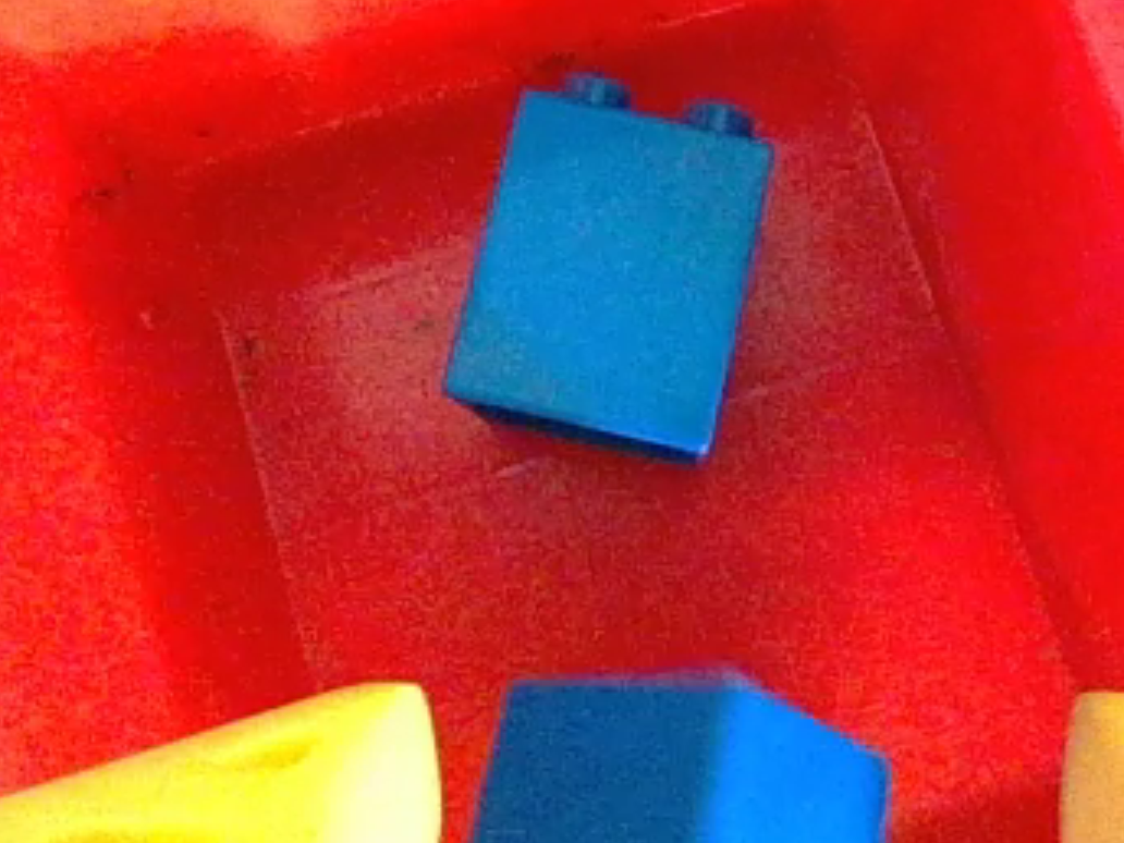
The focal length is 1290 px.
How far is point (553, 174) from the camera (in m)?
0.153
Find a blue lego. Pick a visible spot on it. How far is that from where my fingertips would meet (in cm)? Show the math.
Where the fingertips would meet: at (750, 754), depth ≈ 9.4 cm
Blue lego: at (606, 305), depth ≈ 15.0 cm
Ahead = object depth - fingertip depth = 15.0 - 9.4 = 5.6 cm
Right of the fingertips ≈ -1.6 cm
Down from the fingertips ≈ -3.2 cm
Total distance = √(ahead² + right² + down²) = √(5.6² + (-1.6)² + (-3.2)²) = 6.6 cm
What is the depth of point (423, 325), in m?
0.181
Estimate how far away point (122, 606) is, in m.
0.125
